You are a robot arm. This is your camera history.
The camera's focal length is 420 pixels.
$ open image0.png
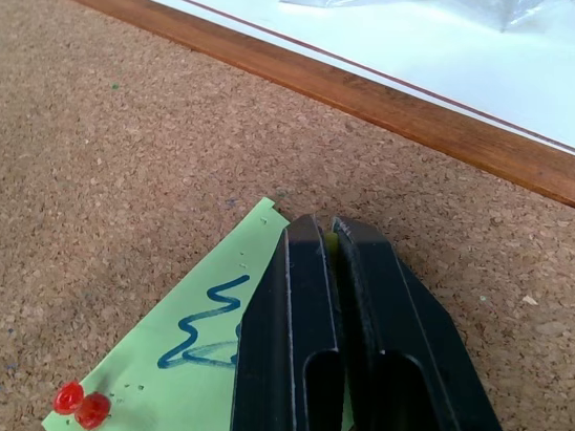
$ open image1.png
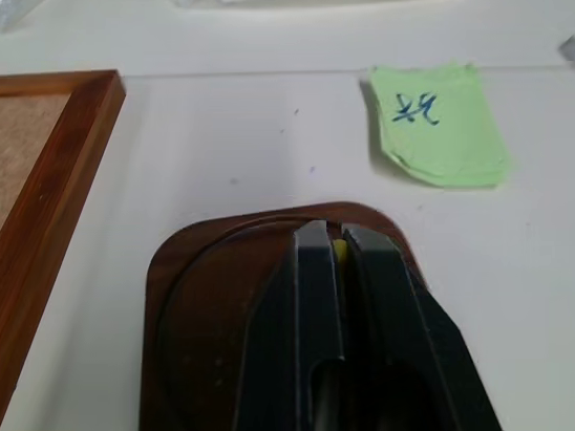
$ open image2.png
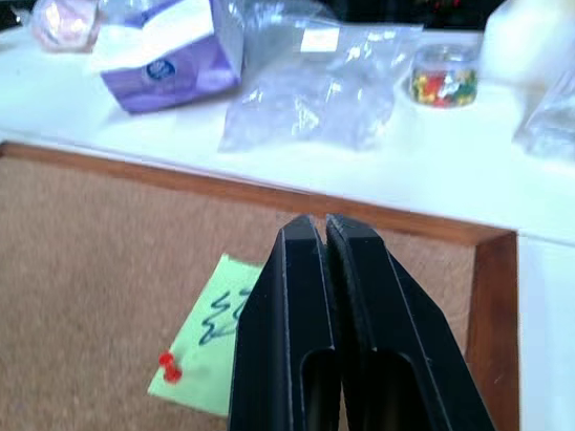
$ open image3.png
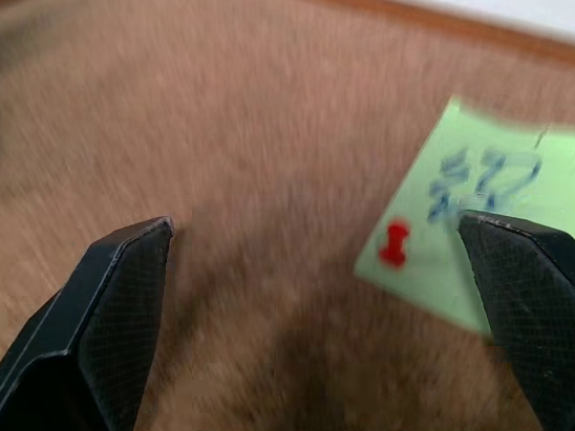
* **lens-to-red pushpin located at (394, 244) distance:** 112 mm
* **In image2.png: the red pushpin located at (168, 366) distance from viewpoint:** 167 mm
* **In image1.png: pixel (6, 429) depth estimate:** 117 mm
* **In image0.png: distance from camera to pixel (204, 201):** 126 mm
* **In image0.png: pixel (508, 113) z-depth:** 156 mm
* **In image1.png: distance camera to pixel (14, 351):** 130 mm
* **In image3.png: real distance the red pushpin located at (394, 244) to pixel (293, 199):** 32 mm
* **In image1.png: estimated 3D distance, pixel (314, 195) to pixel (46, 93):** 160 mm
